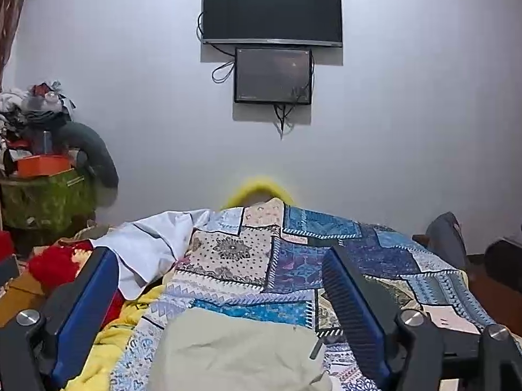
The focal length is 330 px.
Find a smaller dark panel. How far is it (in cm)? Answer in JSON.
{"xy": [273, 76], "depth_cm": 163.2}
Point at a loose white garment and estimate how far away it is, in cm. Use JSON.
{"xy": [150, 244], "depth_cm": 90.5}
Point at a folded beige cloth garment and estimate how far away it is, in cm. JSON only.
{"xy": [236, 388], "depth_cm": 38.0}
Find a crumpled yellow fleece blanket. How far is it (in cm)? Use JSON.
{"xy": [92, 388], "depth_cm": 35.8}
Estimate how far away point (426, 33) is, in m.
1.511
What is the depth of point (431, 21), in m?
1.491
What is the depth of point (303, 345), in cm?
46.6
